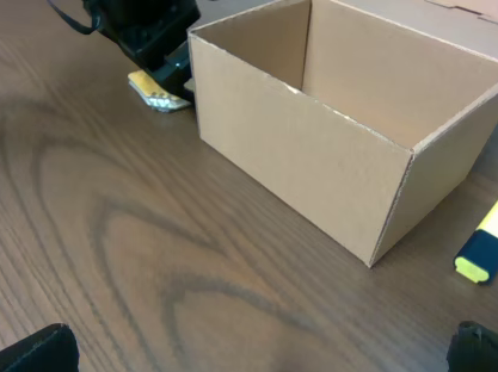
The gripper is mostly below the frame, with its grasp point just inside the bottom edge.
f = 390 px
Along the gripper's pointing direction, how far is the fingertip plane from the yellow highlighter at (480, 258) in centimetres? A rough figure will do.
15
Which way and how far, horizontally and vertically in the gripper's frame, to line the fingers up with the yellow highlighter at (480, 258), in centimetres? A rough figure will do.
15 right and 6 down
